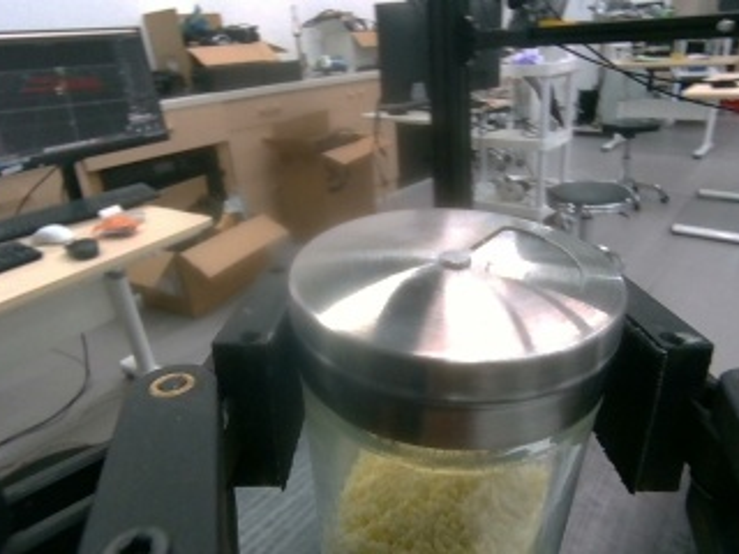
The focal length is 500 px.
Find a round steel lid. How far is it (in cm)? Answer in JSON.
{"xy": [458, 305], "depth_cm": 7.2}
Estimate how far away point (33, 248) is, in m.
1.142
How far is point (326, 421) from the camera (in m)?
0.076
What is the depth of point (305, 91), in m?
2.783
